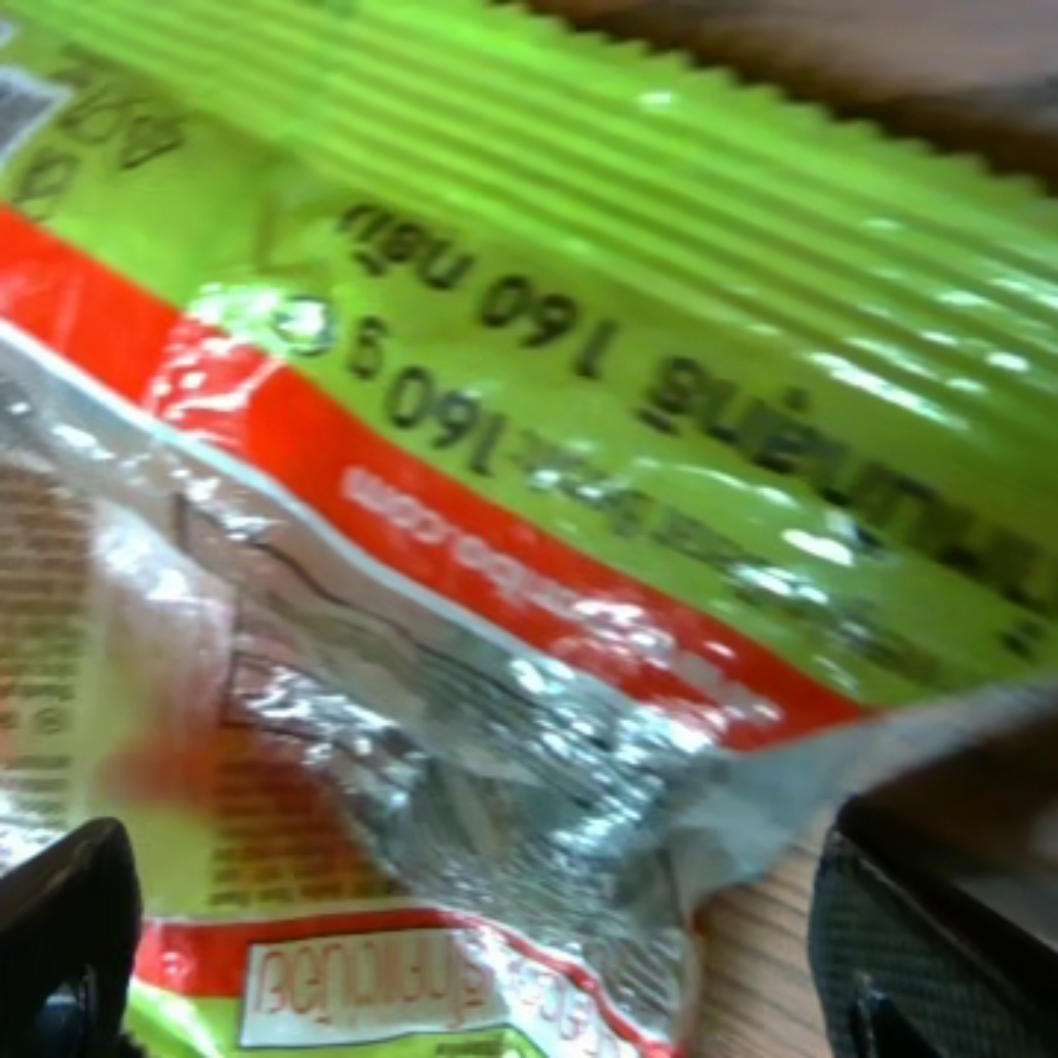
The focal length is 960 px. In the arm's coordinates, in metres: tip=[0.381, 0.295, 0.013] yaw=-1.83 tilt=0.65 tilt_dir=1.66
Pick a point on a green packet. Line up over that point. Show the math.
Green packet: pixel (445, 424)
Spot straight below the gripper: (594, 726)
Gap right in the image: about -0.008 m
Gap up in the image: about 0.045 m
Image right, in the arm's axes = (cos(yaw), sin(yaw)) = (cos(-1.83), sin(-1.83)) = (-0.256, -0.967)
Image up, in the arm's axes = (-sin(yaw), cos(yaw)) = (0.967, -0.256)
Move = gap right * image right + gap up * image up = -0.008 * (-0.256, -0.967) + 0.045 * (0.967, -0.256) = (0.046, -0.004) m
Goal = tip + move = (0.381, 0.295) + (0.046, -0.004) = (0.427, 0.291) m
Distance to move = sqrt(0.046^2 + (-0.004)^2) = 0.046 m
Already lined up (within 0.02 m)? 0.046 >= 0.02, so no
